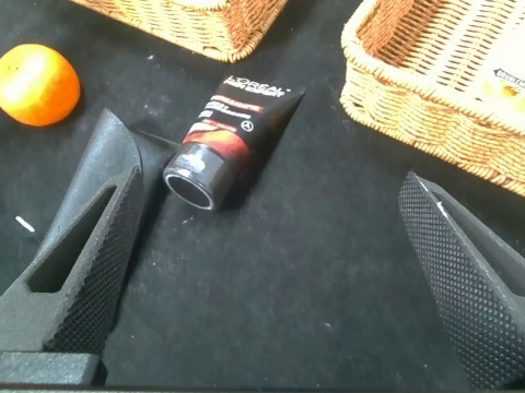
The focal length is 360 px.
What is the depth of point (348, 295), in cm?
24.0
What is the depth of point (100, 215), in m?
0.098
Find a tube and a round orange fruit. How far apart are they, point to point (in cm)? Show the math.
Tube: pixel (251, 105), depth ≈ 28.3 cm
Round orange fruit: pixel (34, 75), depth ≈ 31.6 cm
Offset in the image plane ≈ 19.7 cm
Depth offset = 31.6 − 28.3 = 3.3 cm
Total distance = √(offset in the image plane² + depth offset²) = √(19.7² + 3.3²) = 20.0 cm
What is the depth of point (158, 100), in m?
0.335
